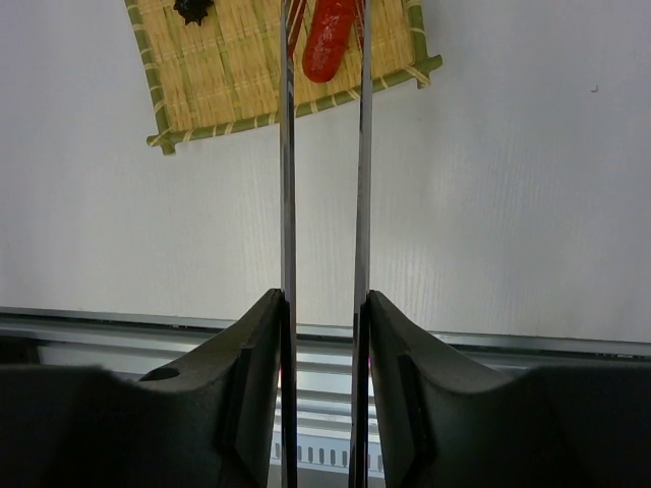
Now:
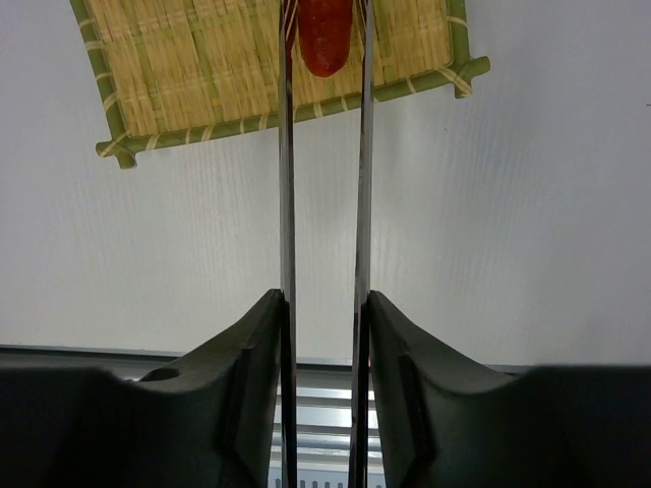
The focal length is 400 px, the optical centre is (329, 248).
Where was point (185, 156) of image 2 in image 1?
[213, 146]
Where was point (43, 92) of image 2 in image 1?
[113, 104]
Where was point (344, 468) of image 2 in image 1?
[347, 436]
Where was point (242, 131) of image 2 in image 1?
[256, 126]
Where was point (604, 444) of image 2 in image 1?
on the gripper
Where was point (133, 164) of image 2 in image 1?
[173, 152]
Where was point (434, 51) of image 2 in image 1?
[401, 54]
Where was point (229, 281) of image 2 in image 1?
[246, 253]
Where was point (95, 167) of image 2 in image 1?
[145, 156]
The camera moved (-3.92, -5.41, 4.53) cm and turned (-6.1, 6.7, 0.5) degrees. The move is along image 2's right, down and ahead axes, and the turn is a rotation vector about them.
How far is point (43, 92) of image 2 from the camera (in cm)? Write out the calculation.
Match in image 1: (113, 104)
Lens distortion: small
With the camera's turn undone = (113, 104) rotated by (6.1, -6.7, -0.5) degrees = (34, 43)
Disparity in y = 43 - 92 = -49 px
Pixels from centre = 43 - 248 = -205 px
Depth = (focal length * move down - pixels from centre * move ahead) / disparity = (400 * (-5.41) - (-205) * 4.53) / (-49) = (-2164 - (-928.65)) / (-49) = -1235.35 / (-49) = 25.2 cm
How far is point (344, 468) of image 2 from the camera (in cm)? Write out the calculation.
Match in image 1: (347, 436)
Lens distortion: small
With the camera's turn undone = (347, 436) rotated by (6.1, -6.7, -0.5) degrees = (302, 387)
Disparity in y = 387 - 468 = -81 px
Pixels from centre = 387 - 248 = 139 px
Depth = (focal length * move down - pixels from centre * move ahead) / disparity = (400 * (-5.41) - 139 * 4.53) / (-81) = (-2164 - 629.67) / (-81) = -2793.67 / (-81) = 34.5 cm
